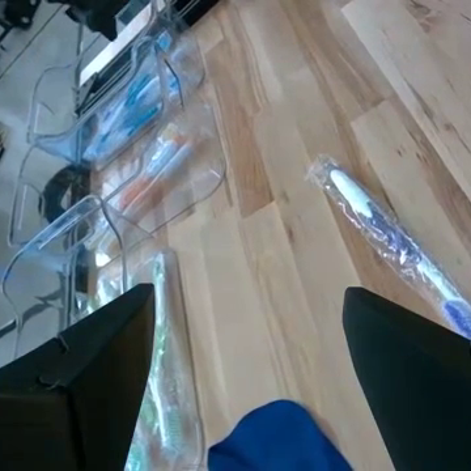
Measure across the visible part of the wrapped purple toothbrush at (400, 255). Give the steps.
Physical size ≈ 2.3 cm
Edges: (390, 264), (415, 242)
Size in the image = √((415 - 390)² + (264 - 242)²) = 33 px
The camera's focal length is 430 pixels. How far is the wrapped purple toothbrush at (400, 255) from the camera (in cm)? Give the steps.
Distance from the camera = focal length × physical size / size in the image = 430 × 2.3 / 33 = 30.0 cm
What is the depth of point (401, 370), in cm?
7.9
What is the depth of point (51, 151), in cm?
61.0
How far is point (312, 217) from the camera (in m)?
0.363
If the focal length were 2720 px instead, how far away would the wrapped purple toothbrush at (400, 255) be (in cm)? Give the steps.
Distance from the camera = focal length × physical size / size in the image = 2720 × 2.3 / 33 = 189.6 cm
